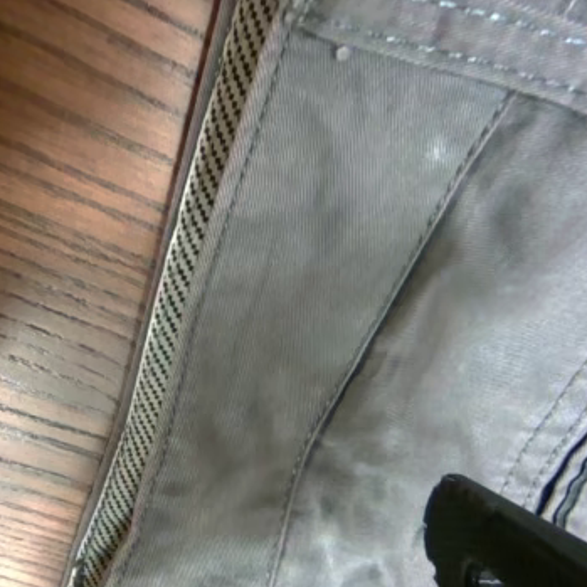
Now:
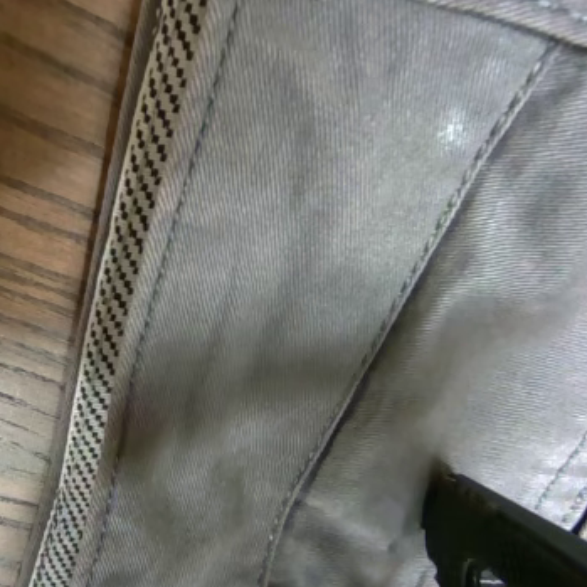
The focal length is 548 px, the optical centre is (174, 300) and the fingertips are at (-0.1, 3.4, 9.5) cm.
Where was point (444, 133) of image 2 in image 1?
[431, 154]
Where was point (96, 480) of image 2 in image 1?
[162, 408]
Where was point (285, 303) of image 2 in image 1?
[308, 278]
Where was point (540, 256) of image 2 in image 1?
[508, 248]
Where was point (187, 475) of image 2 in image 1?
[230, 411]
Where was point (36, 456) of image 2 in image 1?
[108, 399]
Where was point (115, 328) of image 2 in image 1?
[177, 296]
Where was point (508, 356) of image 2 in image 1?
[491, 330]
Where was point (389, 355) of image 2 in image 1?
[391, 323]
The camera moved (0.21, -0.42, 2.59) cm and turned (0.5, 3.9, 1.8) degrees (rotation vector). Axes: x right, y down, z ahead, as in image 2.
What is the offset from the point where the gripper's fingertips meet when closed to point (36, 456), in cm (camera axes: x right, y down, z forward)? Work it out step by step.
Same point in image 1: (108, 399)
Lens distortion: small
With the camera's turn undone = (108, 399) rotated by (-0.5, -3.9, -1.8) degrees = (73, 408)
Disparity in y = 408 - 456 = -48 px
Pixels from centre = 408 - 300 = 108 px
Depth = (focal length * move down - pixels from centre * move ahead) / disparity = (548 * (-0.42) - 108 * 2.59) / (-48) = (-230.16 - 279.72) / (-48) = -509.88 / (-48) = 10.6 cm
Right of the camera = (x - centre x) * depth / focal length = (36 - 174) * 10.6 / 548 = -2.7 cm
Down from the camera = (y - centre y) * depth / focal length = (456 - 300) * 10.6 / 548 = 3.0 cm
Offset = (right, down, depth) - fingertips = (-2.7, 3.0, 10.6) - (-0.1, 3.4, 9.5) = (-2.6, -0.4, 1.1) cm
Between the fingers? maybe
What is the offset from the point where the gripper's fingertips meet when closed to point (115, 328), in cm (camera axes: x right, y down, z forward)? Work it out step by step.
Same point in image 1: (177, 296)
Lens distortion: small
With the camera's turn undone = (177, 296) rotated by (-0.5, -3.9, -1.8) degrees = (140, 301)
Disparity in y = 301 - 328 = -27 px
Pixels from centre = 301 - 300 = 1 px
Depth = (focal length * move down - pixels from centre * move ahead) / disparity = (548 * (-0.42) - 1 * 2.59) / (-27) = (-230.16 - 2.59) / (-27) = -232.75 / (-27) = 8.6 cm
Right of the camera = (x - centre x) * depth / focal length = (115 - 174) * 8.6 / 548 = -0.9 cm
Down from the camera = (y - centre y) * depth / focal length = (328 - 300) * 8.6 / 548 = 0.4 cm
Offset = (right, down, depth) - fingertips = (-0.9, 0.4, 8.6) - (-0.1, 3.4, 9.5) = (-0.8, -3.0, -0.9) cm
Between the fingers? no
